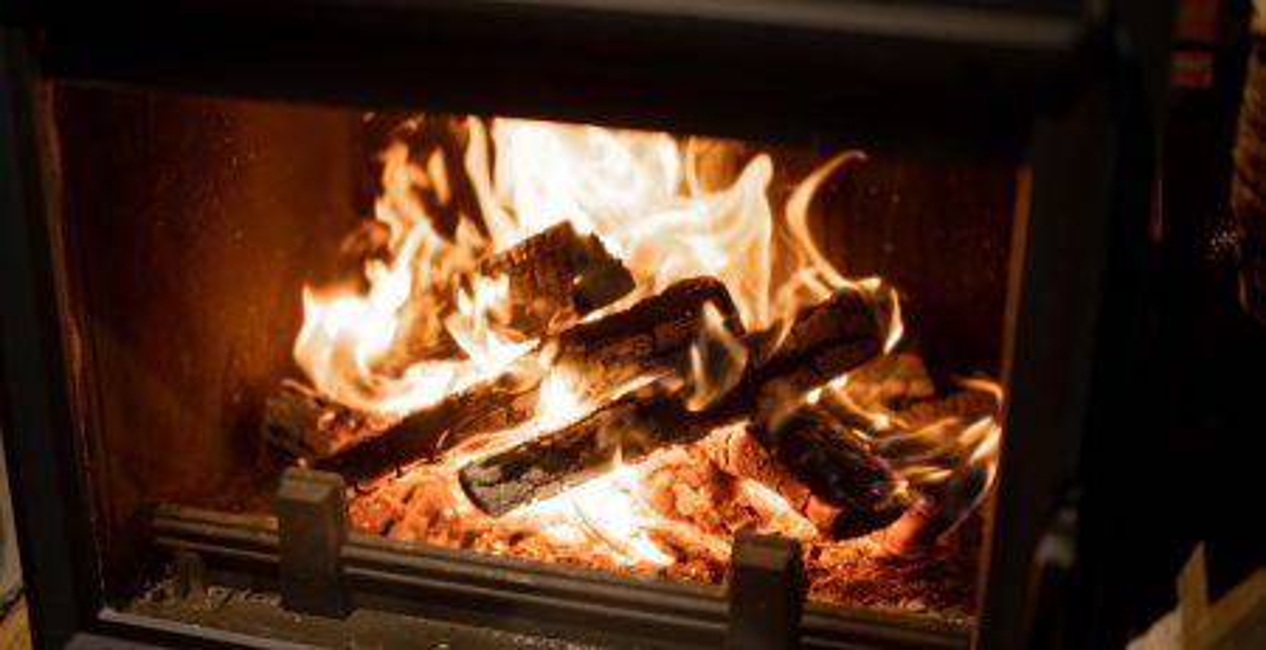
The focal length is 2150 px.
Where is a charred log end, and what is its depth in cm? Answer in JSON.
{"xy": [558, 277], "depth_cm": 107.3}
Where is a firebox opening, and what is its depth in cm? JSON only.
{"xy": [541, 333], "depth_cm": 108.7}
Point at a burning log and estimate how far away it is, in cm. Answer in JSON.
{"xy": [519, 386], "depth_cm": 105.2}
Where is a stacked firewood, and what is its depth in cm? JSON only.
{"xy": [659, 398], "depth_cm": 100.9}
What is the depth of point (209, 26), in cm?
86.6
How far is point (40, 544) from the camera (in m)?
0.965
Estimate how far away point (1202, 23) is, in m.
1.031
